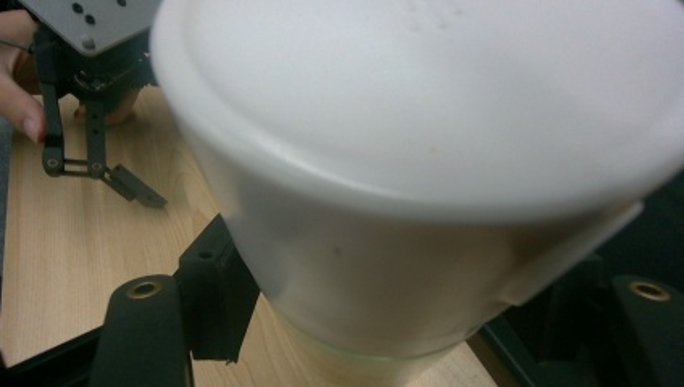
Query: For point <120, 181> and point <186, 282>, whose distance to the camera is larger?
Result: point <120, 181>
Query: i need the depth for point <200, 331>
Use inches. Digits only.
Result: 2.9
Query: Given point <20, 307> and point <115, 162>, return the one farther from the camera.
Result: point <115, 162>
